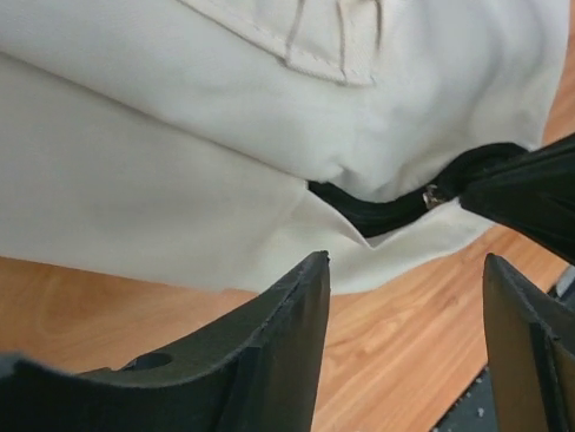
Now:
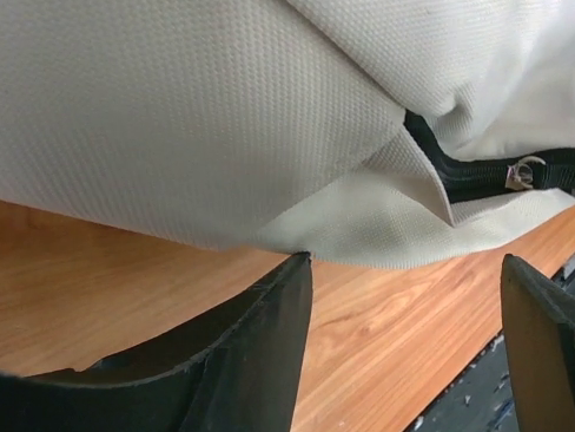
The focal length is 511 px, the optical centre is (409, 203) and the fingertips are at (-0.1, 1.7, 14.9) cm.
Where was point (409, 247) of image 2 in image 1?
[365, 271]
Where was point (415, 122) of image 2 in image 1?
[319, 186]
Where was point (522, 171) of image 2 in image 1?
[435, 193]
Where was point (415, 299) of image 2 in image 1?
[403, 323]
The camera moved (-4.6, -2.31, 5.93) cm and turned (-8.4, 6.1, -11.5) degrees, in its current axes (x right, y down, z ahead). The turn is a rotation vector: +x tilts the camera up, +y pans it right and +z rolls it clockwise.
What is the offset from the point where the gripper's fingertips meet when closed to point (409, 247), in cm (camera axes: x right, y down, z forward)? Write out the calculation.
Same point in image 1: (365, 271)
Lens distortion: small
Without the rotation = (365, 271) rotated by (8.4, -6.1, 11.5) degrees = (305, 181)
Disparity in x = 305 - 409 = -104 px
Pixels from centre = 305 - 409 = -104 px
Depth = (focal length * move right - pixels from centre * move ahead) / disparity = (511 * (-4.6) - (-104) * 5.93) / (-104) = (-2350.6 - (-616.72)) / (-104) = -1733.88 / (-104) = 16.7 cm
Right of the camera = (x - centre x) * depth / focal length = (409 - 409) * 16.7 / 511 = 0.0 cm
Down from the camera = (y - centre y) * depth / focal length = (247 - 203) * 16.7 / 511 = 1.4 cm
Offset = (right, down, depth) - fingertips = (0.0, 1.4, 16.7) - (-0.1, 1.7, 14.9) = (0.1, -0.3, 1.8) cm
Between the fingers? maybe
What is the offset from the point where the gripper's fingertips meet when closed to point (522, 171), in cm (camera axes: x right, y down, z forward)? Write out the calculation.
Same point in image 1: (435, 193)
Lens distortion: small
Without the rotation = (435, 193) rotated by (8.4, -6.1, 11.5) degrees = (390, 118)
Disparity in x = 390 - 522 = -132 px
Pixels from centre = 390 - 409 = -19 px
Depth = (focal length * move right - pixels from centre * move ahead) / disparity = (511 * (-4.6) - (-19) * 5.93) / (-132) = (-2350.6 - (-112.67)) / (-132) = -2237.93 / (-132) = 17.0 cm
Right of the camera = (x - centre x) * depth / focal length = (522 - 409) * 17.0 / 511 = 3.8 cm
Down from the camera = (y - centre y) * depth / focal length = (171 - 203) * 17.0 / 511 = -1.1 cm
Offset = (right, down, depth) - fingertips = (3.8, -1.1, 17.0) - (-0.1, 1.7, 14.9) = (3.9, -2.8, 2.1) cm
Between the fingers? no
